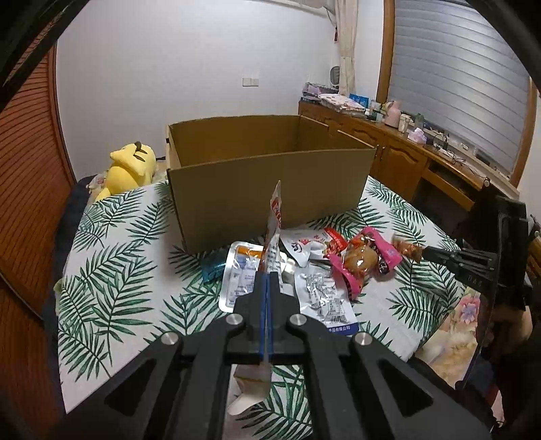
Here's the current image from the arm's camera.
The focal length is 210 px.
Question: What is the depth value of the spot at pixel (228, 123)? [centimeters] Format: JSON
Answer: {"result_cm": 38.9}

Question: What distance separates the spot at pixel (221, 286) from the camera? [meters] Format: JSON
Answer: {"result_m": 0.221}

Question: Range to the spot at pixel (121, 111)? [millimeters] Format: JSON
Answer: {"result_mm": 1293}

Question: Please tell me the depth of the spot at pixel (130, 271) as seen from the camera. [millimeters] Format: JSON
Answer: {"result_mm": 226}

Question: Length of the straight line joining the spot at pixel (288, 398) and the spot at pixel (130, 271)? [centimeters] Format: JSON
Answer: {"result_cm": 23.8}

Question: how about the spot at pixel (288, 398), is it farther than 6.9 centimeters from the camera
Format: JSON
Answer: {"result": true}

